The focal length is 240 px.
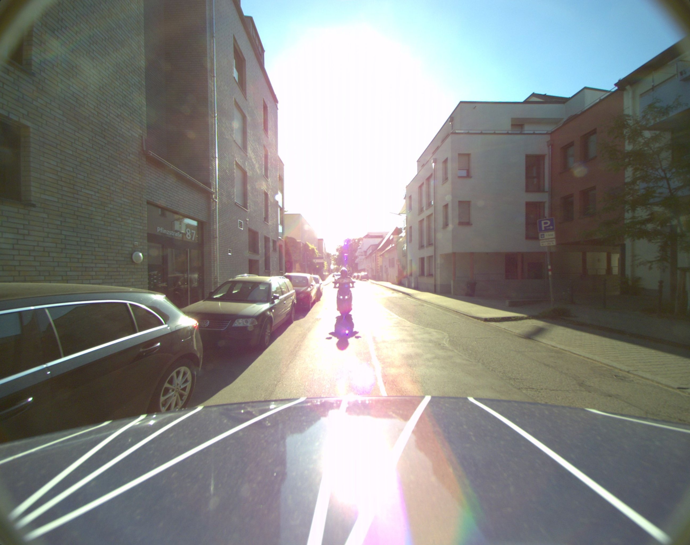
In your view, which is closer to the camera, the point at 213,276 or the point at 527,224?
the point at 213,276

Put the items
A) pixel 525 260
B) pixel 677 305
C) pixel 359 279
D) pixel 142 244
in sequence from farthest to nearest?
pixel 359 279 > pixel 525 260 > pixel 677 305 > pixel 142 244

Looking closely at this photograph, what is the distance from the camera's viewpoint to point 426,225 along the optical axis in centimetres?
1898

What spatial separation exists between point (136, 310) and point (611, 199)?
1303 centimetres

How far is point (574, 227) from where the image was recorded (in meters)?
13.5

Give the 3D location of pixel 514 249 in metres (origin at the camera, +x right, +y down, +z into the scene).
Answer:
(10.40, -1.58, 14.93)

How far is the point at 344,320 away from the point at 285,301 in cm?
234

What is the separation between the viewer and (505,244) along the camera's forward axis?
14.9 m

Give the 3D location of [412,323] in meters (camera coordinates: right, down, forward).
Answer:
(2.15, 1.58, 7.89)

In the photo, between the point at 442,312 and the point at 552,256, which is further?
the point at 552,256

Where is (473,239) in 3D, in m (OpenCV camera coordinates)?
(7.80, -2.16, 14.84)

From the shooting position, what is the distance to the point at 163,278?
6.98 m

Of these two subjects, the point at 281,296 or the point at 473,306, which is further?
the point at 473,306

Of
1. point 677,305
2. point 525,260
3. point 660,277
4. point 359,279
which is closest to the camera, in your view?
point 677,305

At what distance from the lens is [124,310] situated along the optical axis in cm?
236

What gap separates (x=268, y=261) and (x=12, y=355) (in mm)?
15139

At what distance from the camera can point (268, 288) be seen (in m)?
6.24

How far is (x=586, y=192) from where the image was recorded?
43.0ft

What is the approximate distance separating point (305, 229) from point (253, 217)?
2028cm

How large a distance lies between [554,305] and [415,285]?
37.7 feet

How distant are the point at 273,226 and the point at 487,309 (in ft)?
45.5

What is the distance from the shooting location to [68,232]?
4.42 metres

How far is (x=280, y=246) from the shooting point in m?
20.6
